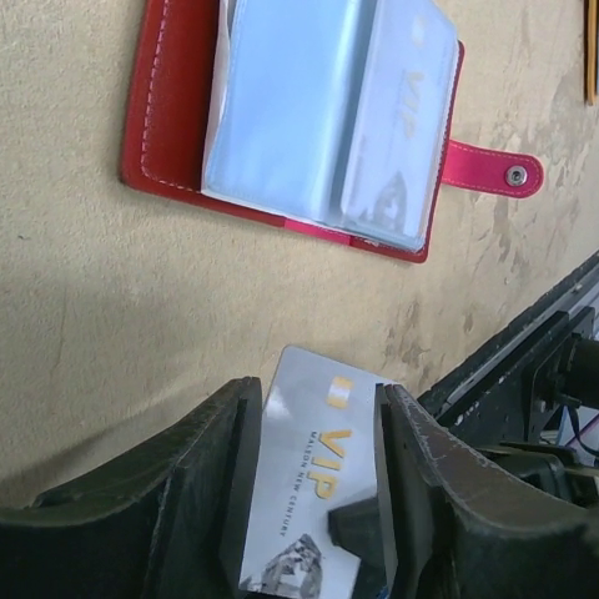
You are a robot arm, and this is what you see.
The black rail at <521, 348> doesn't move. Which way, right or left, does the grey-white VIP credit card at <320, 462> need to travel in the image to reach it?
Answer: right
The grey-white VIP credit card at <320, 462> remains still. In the picture, must the black rail at <521, 348> travel down or up to get to it?
Answer: down
Versus the black rail at <521, 348>, is the grey-white VIP credit card at <320, 462> closer or farther in camera depth?
Answer: closer
